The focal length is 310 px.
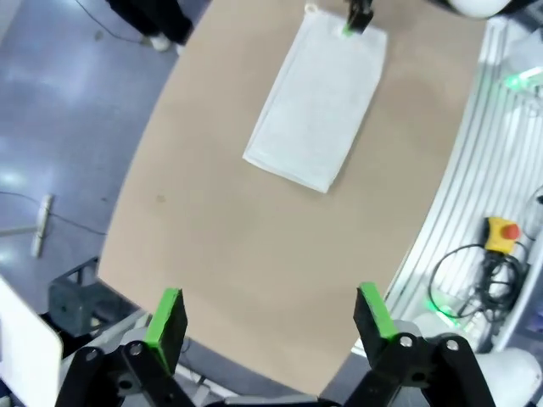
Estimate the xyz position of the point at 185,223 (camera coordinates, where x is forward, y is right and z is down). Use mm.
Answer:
(618, -177, 29)

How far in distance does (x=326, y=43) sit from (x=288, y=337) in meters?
0.607

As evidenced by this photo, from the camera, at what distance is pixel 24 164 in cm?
174.1

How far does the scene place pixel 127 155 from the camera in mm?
1585

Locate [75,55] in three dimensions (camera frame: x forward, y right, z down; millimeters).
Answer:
(1623, -1349, -1060)

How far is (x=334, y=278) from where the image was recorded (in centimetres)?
57.8

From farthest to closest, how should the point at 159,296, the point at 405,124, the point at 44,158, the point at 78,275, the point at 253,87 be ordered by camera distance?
the point at 44,158 > the point at 78,275 > the point at 159,296 > the point at 253,87 > the point at 405,124

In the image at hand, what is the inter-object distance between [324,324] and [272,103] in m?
0.451

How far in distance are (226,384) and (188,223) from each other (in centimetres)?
135.9

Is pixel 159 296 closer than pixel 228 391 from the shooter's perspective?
Yes

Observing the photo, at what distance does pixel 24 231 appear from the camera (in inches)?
60.17

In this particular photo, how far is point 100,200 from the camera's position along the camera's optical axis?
1631 mm

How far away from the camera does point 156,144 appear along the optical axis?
2.028ft

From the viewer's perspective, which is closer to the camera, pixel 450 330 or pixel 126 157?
pixel 450 330

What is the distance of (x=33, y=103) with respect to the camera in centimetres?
170.3

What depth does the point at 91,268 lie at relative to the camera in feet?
5.401

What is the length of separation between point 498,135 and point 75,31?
246.6cm

